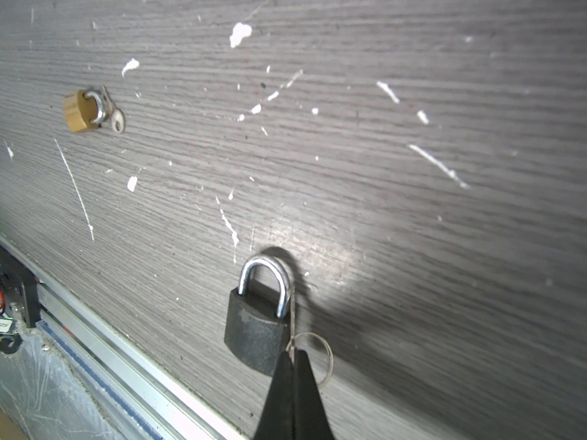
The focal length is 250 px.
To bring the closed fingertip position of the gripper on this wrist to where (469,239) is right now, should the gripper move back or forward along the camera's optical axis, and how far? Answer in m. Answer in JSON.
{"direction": "back", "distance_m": 0.017}

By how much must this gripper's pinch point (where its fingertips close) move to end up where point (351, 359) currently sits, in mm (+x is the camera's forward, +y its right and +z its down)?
(9, 25, 3)

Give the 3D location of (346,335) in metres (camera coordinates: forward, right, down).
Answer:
(0.102, 0.022, 0.045)

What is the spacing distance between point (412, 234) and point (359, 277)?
0.081 ft

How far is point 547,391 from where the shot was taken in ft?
0.243

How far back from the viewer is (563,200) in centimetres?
6.6

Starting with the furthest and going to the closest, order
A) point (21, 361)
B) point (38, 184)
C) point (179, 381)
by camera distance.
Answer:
point (21, 361) > point (38, 184) > point (179, 381)

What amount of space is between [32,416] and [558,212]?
597 millimetres

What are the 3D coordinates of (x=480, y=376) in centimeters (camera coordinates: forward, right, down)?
(8.2, 6.2, 4.9)

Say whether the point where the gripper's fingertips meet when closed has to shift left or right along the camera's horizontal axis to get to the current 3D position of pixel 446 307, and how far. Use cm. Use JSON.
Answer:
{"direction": "right", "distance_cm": 5.3}

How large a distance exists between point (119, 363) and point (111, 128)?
0.173m

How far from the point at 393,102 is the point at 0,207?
40.9 cm

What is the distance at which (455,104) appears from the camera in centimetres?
7.3

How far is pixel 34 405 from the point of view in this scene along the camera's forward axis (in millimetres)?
336

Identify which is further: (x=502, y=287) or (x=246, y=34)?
(x=246, y=34)

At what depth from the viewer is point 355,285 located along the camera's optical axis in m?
0.097

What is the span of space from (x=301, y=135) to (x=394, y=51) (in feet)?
0.128

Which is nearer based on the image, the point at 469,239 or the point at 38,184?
the point at 469,239

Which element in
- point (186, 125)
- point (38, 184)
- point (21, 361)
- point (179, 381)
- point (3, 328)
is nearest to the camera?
point (186, 125)

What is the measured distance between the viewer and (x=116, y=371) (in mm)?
206

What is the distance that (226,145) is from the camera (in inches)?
4.50

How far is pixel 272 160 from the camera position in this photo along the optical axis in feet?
0.343

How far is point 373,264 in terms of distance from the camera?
9.2 centimetres

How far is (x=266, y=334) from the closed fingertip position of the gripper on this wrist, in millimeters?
17

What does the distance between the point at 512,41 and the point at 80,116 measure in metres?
0.203

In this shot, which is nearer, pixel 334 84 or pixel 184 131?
pixel 334 84

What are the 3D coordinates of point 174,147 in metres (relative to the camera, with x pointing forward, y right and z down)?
(0.130, -0.062, -0.036)
